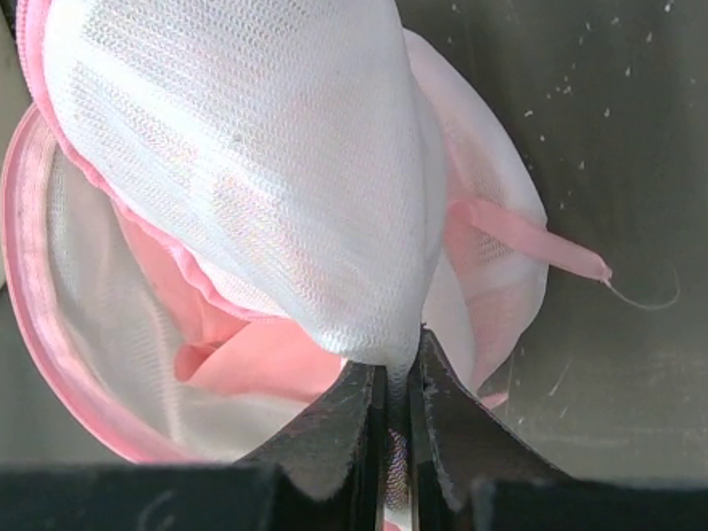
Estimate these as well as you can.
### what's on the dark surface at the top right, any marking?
small white specks

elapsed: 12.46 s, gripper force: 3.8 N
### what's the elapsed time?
12.46 s

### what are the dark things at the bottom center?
They're the gripper's two dark fingers.

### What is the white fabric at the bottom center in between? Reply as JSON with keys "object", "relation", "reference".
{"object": "white fabric", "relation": "between", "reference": "gripper fingers"}

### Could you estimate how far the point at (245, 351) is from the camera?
9.7 inches

